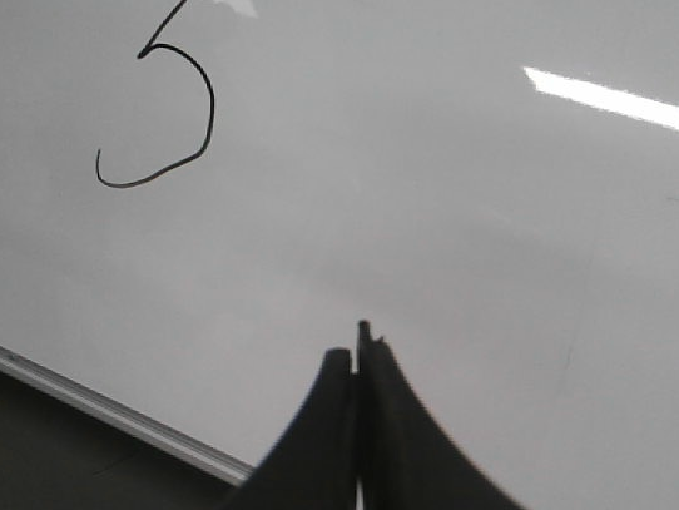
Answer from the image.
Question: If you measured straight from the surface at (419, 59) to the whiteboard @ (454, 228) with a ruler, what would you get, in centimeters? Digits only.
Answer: 9.4

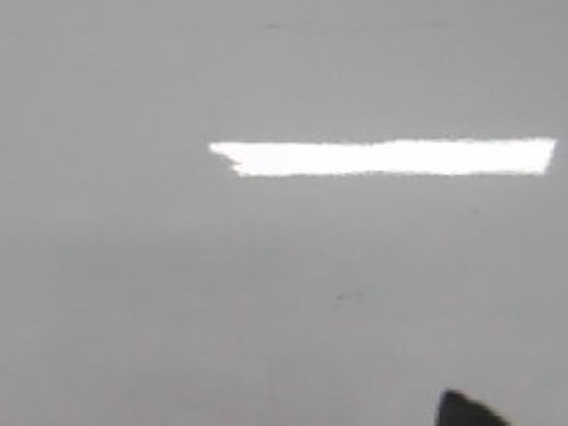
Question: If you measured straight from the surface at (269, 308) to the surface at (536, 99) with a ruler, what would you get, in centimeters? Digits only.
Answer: 12.0

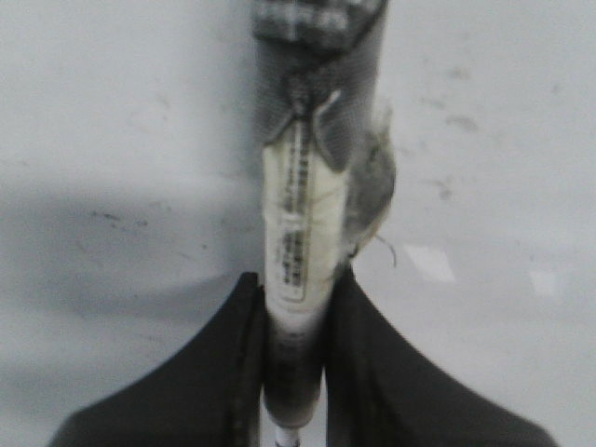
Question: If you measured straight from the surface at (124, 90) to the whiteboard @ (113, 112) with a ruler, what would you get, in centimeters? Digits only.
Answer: 0.6

